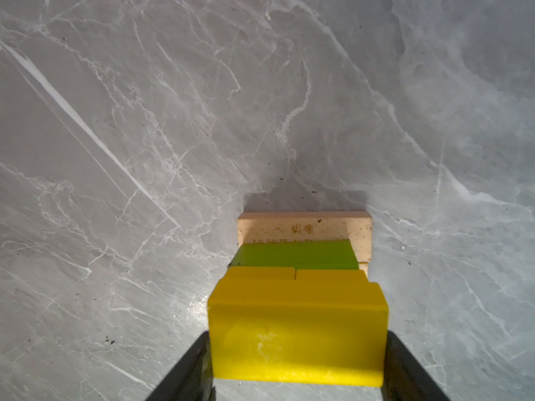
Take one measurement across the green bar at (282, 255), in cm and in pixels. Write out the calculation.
Physical size ≈ 5.9 cm
Edges: (234, 256), (354, 254)
Size in pixels = √((354 − 234)² + (256 − 254)²) = 120 px
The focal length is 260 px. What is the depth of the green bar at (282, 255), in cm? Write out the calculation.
Distance from the camera = focal length × physical size ÷ size in pixels = 260 × 5.9 ÷ 120 = 12.8 cm
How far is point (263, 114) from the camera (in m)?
0.146
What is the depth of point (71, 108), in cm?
14.9
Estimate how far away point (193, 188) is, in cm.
15.6
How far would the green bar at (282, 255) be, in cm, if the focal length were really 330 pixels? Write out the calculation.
Distance from the camera = focal length × physical size ÷ size in pixels = 330 × 5.9 ÷ 120 = 16.2 cm
